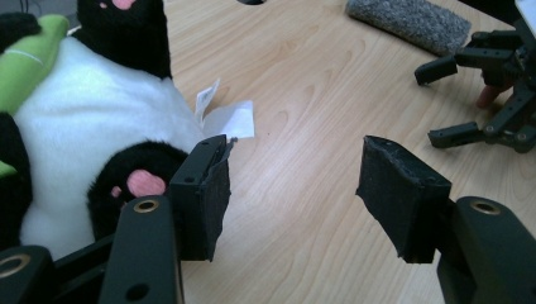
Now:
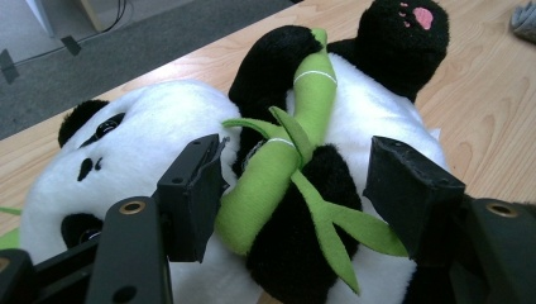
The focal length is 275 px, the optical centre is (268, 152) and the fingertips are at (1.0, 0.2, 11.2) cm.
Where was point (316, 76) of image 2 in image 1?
[10, 55]
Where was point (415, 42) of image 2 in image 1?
[110, 20]
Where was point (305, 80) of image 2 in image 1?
[2, 58]
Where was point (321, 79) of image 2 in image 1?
[14, 57]
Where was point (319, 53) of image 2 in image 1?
[35, 36]
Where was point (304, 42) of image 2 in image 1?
[13, 25]
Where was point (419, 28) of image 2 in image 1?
[113, 7]
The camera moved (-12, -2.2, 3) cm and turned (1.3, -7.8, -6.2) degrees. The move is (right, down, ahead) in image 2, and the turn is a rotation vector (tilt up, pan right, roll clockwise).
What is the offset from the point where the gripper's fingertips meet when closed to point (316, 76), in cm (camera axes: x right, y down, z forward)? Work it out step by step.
Match in image 1: (10, 55)
Lens distortion: small
With the camera's turn undone = (10, 55) rotated by (-1.3, 7.8, 6.2) degrees = (84, 49)
Shift in x = 84 − 316 = -232 px
Pixels from centre = 84 − 268 = -184 px
Depth = (focal length × move right − pixels from centre × move ahead) / shift = (275 × (-12) − (-184) × 3) / (-232) = (-3300 − (-552)) / (-232) = -2748 / (-232) = 11.8 cm
Right of the camera = (x − centre x) × depth / focal length = (316 − 268) × 11.8 / 275 = 2.1 cm
Down from the camera = (y − centre y) × depth / focal length = (76 − 152) × 11.8 / 275 = -3.3 cm
From the fingertips = (right, down, depth) − fingertips = (2.1, -3.3, 11.8) − (1.0, 0.2, 11.2) = (1.1, -3.5, 0.6) cm
Would the fingertips close on that exact spot? no
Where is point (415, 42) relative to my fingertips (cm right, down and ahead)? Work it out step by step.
Match in image 1: (110, 20)
Lens distortion: small
With the camera's turn undone = (110, 20) rotated by (-1.3, 7.8, 6.2) degrees = (171, 22)
Shift in x = 171 − 415 = -244 px
Pixels from centre = 171 − 268 = -97 px
Depth = (focal length × move right − pixels from centre × move ahead) / shift = (275 × (-12) − (-97) × 3) / (-244) = (-3300 − (-291)) / (-244) = -3009 / (-244) = 12.3 cm
Right of the camera = (x − centre x) × depth / focal length = (415 − 268) × 12.3 / 275 = 6.6 cm
Down from the camera = (y − centre y) × depth / focal length = (42 − 152) × 12.3 / 275 = -4.9 cm
From the fingertips = (right, down, depth) − fingertips = (6.6, -4.9, 12.3) − (1.0, 0.2, 11.2) = (5.6, -5.1, 1.1) cm
Would the fingertips close on that exact spot? no
